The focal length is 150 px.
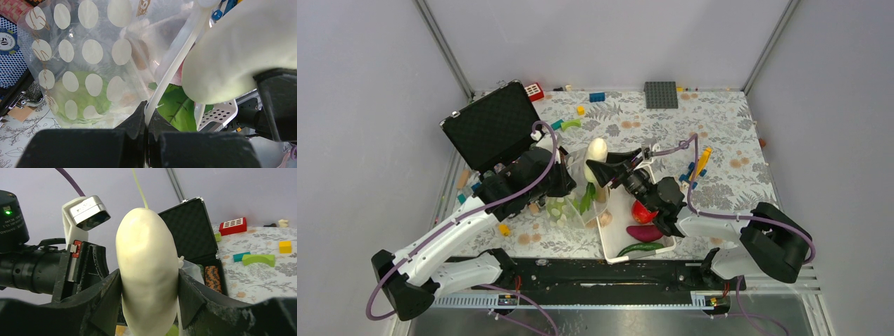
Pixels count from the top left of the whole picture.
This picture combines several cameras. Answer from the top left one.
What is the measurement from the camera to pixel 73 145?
0.03m

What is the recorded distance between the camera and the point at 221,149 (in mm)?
31

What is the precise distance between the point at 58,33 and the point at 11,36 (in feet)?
0.35

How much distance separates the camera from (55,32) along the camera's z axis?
0.644ft

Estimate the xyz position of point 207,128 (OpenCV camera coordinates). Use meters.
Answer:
(0.156, 0.113, 0.398)

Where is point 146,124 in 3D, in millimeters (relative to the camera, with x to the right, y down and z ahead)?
(-2, 24, 91)

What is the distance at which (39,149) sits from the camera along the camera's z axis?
31 millimetres

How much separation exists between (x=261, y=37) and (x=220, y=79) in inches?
1.27

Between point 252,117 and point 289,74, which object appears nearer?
point 289,74

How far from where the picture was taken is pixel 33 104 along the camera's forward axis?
0.26 meters

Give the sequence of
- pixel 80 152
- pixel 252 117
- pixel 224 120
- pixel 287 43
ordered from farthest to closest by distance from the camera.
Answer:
1. pixel 252 117
2. pixel 224 120
3. pixel 287 43
4. pixel 80 152

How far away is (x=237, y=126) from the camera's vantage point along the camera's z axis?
50.1 cm

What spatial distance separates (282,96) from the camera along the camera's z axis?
0.288 ft

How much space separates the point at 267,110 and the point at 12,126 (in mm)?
365

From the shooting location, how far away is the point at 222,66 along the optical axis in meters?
0.10

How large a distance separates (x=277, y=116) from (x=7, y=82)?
0.35 m

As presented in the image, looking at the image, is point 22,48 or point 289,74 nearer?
point 289,74
